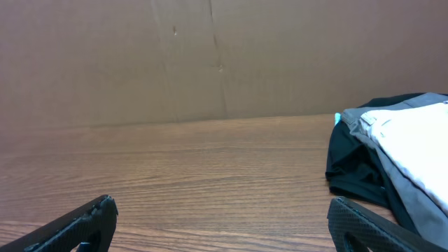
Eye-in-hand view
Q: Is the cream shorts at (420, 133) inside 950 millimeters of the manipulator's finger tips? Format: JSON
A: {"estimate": true}
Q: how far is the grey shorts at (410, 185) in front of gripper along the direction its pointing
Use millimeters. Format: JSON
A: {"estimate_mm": 155}
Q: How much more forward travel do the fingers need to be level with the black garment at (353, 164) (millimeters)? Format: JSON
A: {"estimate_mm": 232}
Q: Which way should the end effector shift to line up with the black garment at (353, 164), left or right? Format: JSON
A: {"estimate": "right"}
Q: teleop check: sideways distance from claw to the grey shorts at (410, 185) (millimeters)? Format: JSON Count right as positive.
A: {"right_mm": 236}
